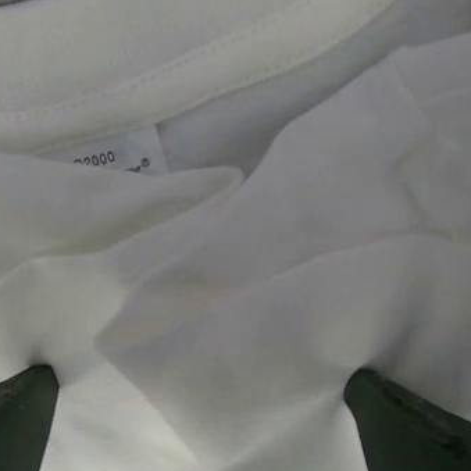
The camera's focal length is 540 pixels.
- lateral correction for the white t-shirt seen at (x=436, y=229) (millimeters): right 54
- remaining stroke from the fingertips to the white t-shirt seen at (x=436, y=229) (millimeters): 12
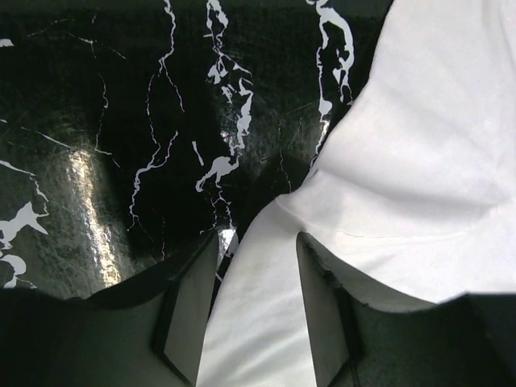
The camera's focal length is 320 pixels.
- lateral correction for the white fabric seen at (x=407, y=193) (millimeters): right 87
- remaining stroke from the fingertips to the white fabric seen at (x=407, y=193) (millimeters): 36
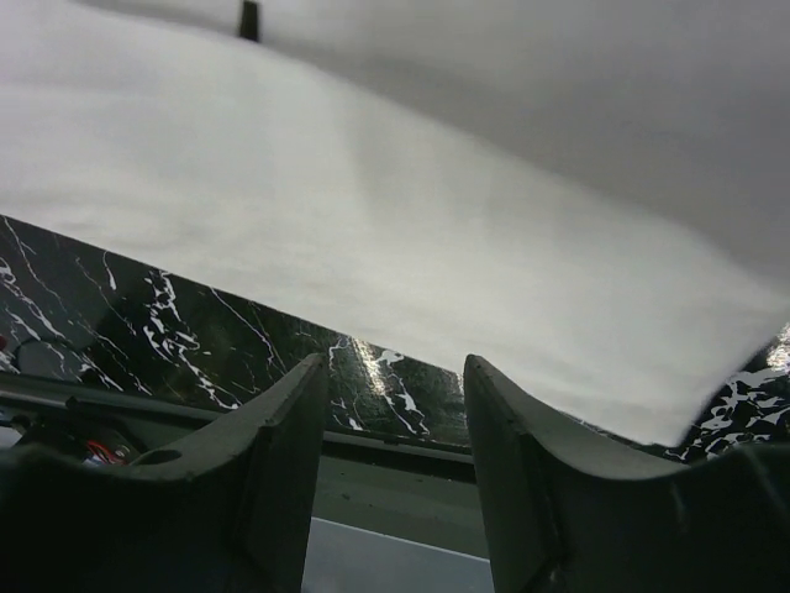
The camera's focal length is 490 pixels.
- lateral correction for the white fabric seen at (x=212, y=159) (millimeters): left 75
- remaining stroke from the fingertips to the white fabric seen at (x=212, y=159) (millimeters): 92
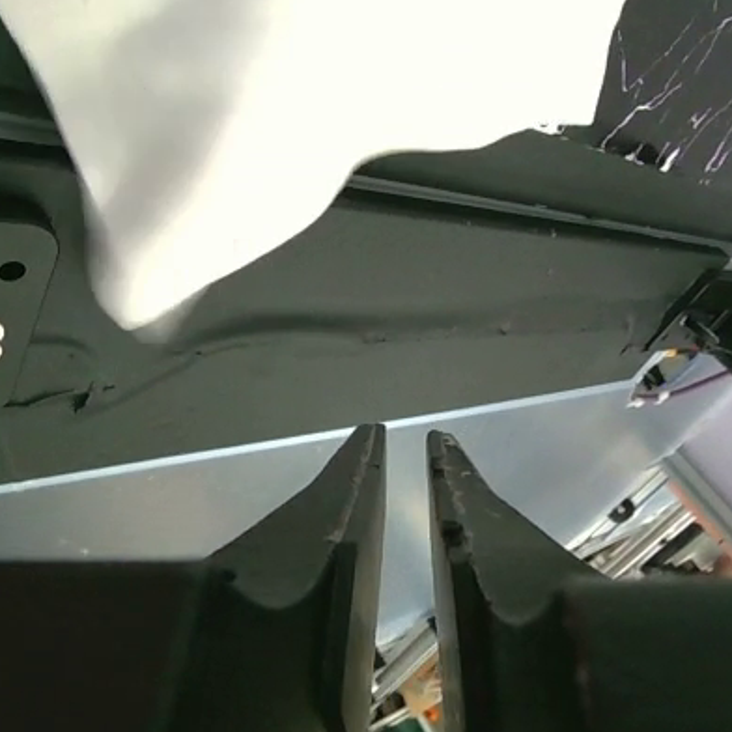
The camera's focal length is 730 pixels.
- lateral correction for the white fabric seen at (x=232, y=40) (millimeters): left 42
- remaining stroke from the fingertips to the white fabric seen at (x=232, y=40) (millimeters): 82
